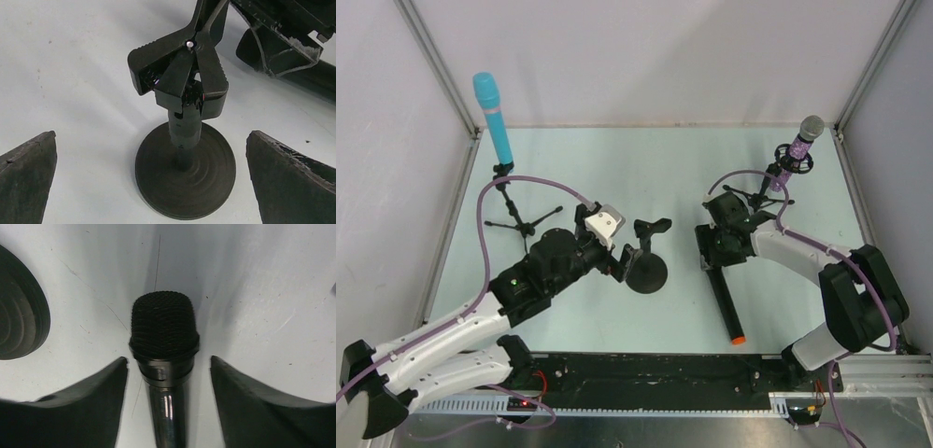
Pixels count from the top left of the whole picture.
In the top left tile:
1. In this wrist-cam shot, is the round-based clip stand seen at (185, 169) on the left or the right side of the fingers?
right
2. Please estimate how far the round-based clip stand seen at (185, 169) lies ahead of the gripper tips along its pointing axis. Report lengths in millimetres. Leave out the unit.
80
